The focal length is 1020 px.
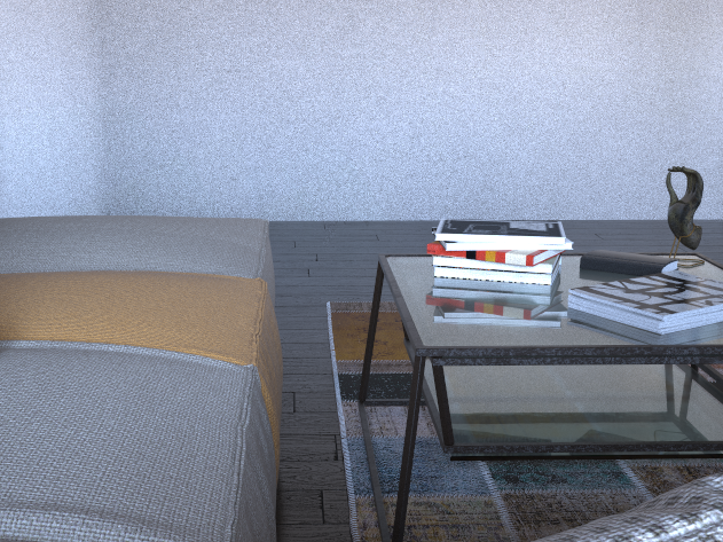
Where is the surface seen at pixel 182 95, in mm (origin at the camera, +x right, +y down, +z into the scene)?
(-899, -881, 5073)

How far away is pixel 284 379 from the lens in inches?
108

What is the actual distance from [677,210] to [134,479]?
1.52 meters

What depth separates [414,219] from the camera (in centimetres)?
529

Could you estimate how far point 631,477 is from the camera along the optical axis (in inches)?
84.3

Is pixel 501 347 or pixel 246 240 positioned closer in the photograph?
pixel 501 347

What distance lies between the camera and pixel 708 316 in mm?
1814

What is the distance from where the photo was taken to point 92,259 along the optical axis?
2466 mm

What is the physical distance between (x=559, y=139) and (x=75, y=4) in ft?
8.27

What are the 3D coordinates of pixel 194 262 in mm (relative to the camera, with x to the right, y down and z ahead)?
(-411, -20, 2480)

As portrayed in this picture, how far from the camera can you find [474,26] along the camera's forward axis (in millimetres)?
5092

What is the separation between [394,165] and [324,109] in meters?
0.46

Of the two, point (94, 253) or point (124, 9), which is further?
point (124, 9)

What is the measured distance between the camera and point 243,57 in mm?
5051

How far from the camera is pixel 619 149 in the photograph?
5.27m

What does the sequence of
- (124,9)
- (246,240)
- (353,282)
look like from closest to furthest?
(246,240)
(353,282)
(124,9)

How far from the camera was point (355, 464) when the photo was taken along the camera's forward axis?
2.18 meters

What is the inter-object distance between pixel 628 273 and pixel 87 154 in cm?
356

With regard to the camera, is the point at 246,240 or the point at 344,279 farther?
the point at 344,279

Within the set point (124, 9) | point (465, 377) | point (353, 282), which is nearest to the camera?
point (465, 377)

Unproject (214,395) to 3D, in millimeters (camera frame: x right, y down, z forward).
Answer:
(-220, 187, 1516)

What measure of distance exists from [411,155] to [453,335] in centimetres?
356

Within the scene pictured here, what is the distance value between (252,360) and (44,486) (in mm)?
646
